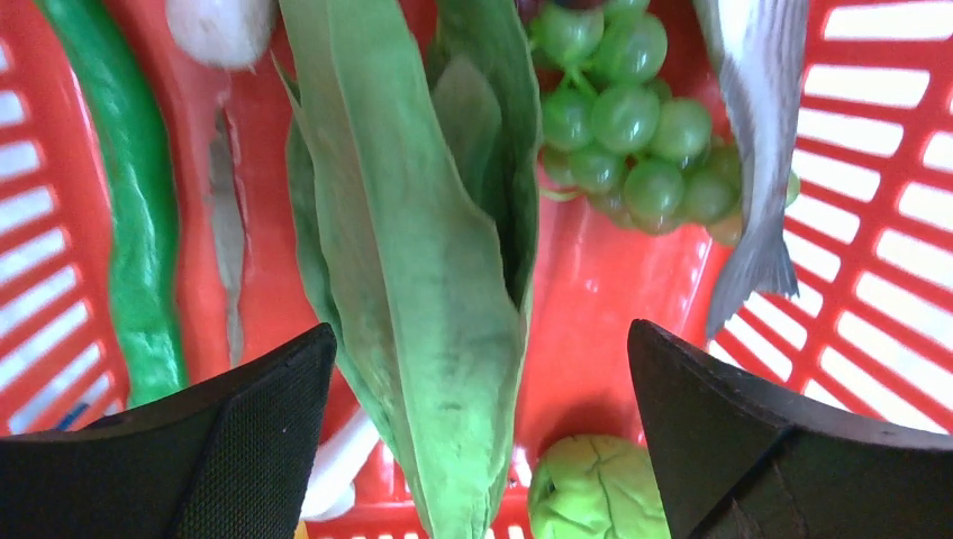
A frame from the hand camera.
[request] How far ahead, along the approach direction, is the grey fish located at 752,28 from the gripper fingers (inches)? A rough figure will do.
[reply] 2
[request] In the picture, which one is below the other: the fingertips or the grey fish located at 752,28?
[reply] the fingertips
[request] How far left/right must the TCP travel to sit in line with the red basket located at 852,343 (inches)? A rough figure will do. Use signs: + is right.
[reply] +5
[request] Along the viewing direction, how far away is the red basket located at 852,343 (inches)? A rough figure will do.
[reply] 6
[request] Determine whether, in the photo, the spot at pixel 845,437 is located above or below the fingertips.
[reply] below
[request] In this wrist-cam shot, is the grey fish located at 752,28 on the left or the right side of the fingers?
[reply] right
